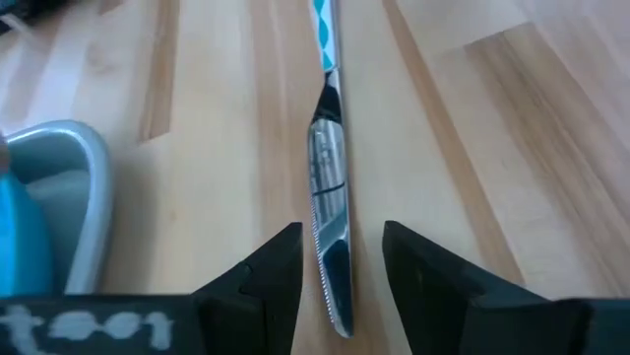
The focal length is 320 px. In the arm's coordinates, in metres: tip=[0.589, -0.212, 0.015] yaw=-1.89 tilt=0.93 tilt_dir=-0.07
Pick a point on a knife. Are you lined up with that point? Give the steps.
Knife: at (327, 187)
Spot straight below the gripper: (350, 242)
Error right in the image ≈ -0.007 m
Error up in the image ≈ 0.022 m
Image right, in the arm's axes = (cos(yaw), sin(yaw)) = (cos(-1.89), sin(-1.89)) = (-0.314, -0.949)
Image up, in the arm's axes = (-sin(yaw), cos(yaw)) = (0.949, -0.314)
Move = error right * image right + error up * image up = -0.007 * (-0.314, -0.949) + 0.022 * (0.949, -0.314) = (0.023, 0.000) m
New position = tip + move = (0.589, -0.212) + (0.023, 0.000) = (0.612, -0.212) m
Length of the move = sqrt(0.023^2 + 0.000^2) = 0.023 m
Lined up (within 0.02 m)? 0.023 >= 0.02, so no
